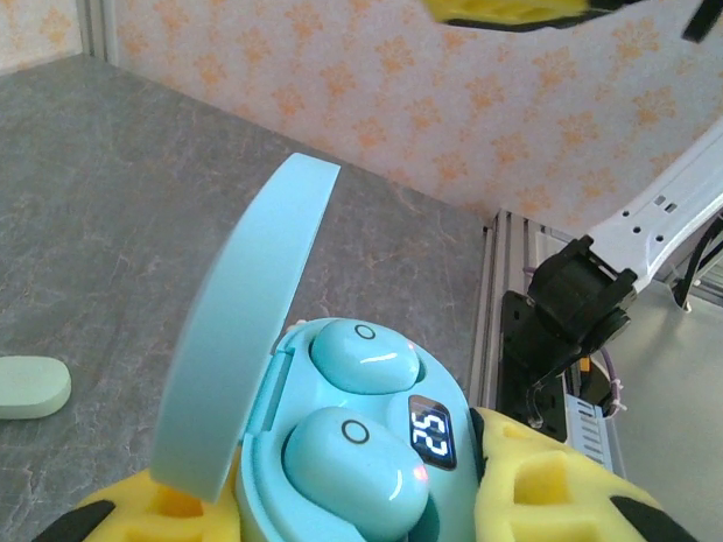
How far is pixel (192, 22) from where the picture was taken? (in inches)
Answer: It's roughly 28.1 inches from the lens.
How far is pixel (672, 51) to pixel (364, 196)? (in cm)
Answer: Just about 42.6 centimetres.
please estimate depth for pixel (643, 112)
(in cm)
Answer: 62.0 centimetres, roughly.
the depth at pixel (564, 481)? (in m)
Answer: 0.066 metres from the camera.
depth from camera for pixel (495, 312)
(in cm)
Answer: It's about 55.4 centimetres away.
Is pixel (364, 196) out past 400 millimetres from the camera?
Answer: yes
